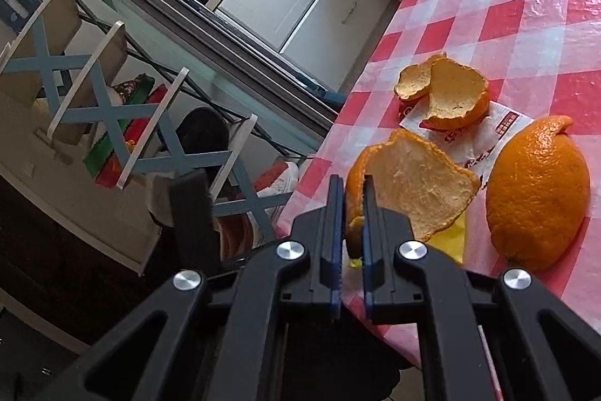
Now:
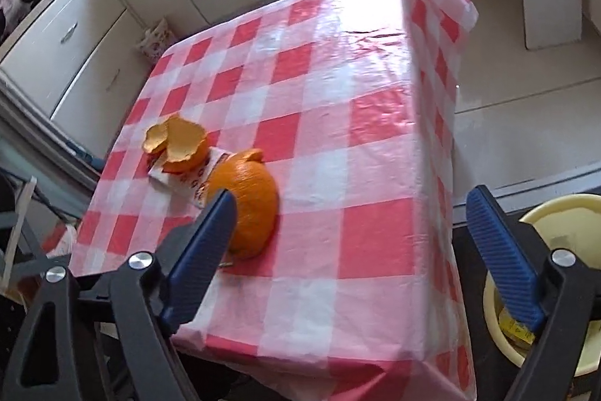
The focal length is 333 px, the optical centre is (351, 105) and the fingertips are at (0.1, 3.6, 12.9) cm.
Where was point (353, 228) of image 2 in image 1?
out of view
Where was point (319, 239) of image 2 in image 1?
out of view
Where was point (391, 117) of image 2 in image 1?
out of view
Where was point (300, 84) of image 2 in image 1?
out of view
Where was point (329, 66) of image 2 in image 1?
out of view
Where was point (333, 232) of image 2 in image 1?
out of view
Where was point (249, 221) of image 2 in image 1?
[552, 227]
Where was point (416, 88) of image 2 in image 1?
out of view
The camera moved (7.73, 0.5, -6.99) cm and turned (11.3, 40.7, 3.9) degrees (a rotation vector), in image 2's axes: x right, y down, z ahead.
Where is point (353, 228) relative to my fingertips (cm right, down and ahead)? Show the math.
Match in image 1: out of view, so can't triangulate
Depth by eye: about 23.0 cm
Right of the camera: about 0.1 cm
Down from the camera: about 8.9 cm
Offset = (right, down, depth) - fingertips = (0.1, 8.9, 23.0) - (0.1, 3.6, 12.9) = (0.0, 5.3, 10.1) cm
Between the fingers? no
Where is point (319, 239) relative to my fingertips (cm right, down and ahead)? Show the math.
Match in image 1: out of view, so can't triangulate
Depth by eye: about 23.4 cm
Right of the camera: about -2.4 cm
Down from the camera: about 10.1 cm
Offset = (right, down, depth) - fingertips = (-2.4, 10.1, 23.4) - (0.1, 3.6, 12.9) = (-2.5, 6.5, 10.5) cm
Between the fingers? no
